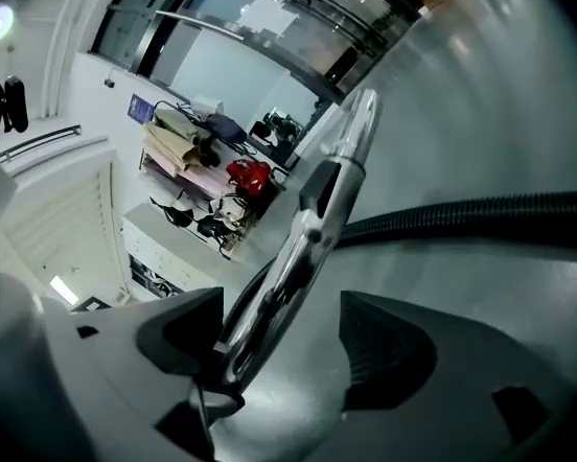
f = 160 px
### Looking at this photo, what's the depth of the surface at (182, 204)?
Roughly 53.5 inches from the viewpoint.

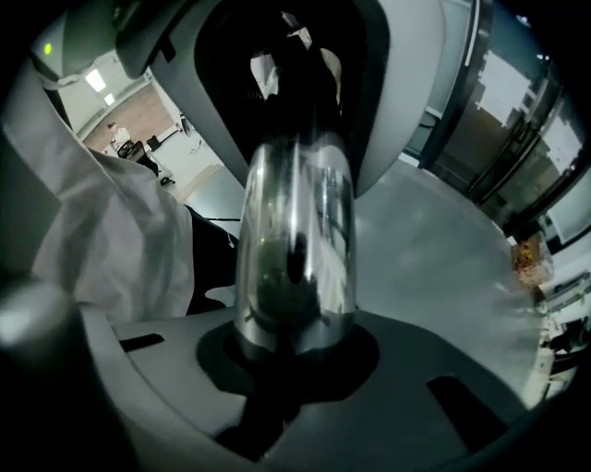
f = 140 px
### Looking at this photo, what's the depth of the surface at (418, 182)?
Roughly 45.3 inches from the viewpoint.

